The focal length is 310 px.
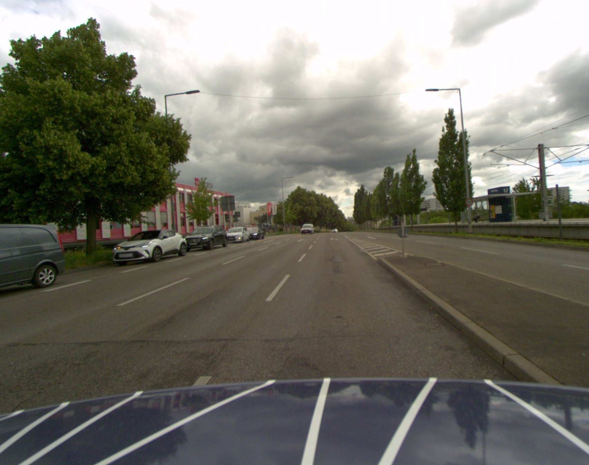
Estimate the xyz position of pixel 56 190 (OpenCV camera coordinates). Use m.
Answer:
(-9.43, -1.73, 13.79)

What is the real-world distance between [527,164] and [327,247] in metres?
18.7

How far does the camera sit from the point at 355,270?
10.3m

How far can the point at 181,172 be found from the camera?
21.4 metres

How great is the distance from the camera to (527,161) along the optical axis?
77.1ft

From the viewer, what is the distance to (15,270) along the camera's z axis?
8922mm

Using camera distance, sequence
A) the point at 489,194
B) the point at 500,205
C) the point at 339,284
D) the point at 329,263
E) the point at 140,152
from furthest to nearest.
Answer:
1. the point at 489,194
2. the point at 500,205
3. the point at 140,152
4. the point at 329,263
5. the point at 339,284

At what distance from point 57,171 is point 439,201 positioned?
79.6ft

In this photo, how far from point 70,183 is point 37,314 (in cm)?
892

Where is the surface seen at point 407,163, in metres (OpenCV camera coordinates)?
(13.65, -8.26, 35.75)

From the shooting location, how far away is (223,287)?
339 inches

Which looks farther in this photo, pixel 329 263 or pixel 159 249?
pixel 159 249

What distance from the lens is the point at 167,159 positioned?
56.3ft

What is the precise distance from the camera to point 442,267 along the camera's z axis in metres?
9.17

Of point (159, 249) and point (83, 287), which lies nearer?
point (83, 287)

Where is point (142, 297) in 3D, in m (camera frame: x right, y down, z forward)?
(-3.54, 1.55, 8.02)

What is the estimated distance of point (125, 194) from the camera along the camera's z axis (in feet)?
56.7

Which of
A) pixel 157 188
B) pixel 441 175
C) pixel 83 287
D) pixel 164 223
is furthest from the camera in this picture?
pixel 164 223

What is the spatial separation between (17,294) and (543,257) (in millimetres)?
17086

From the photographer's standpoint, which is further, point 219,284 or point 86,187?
point 86,187

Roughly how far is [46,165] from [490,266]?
1641 cm

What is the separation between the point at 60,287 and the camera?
1037cm

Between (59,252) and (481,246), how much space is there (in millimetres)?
17704
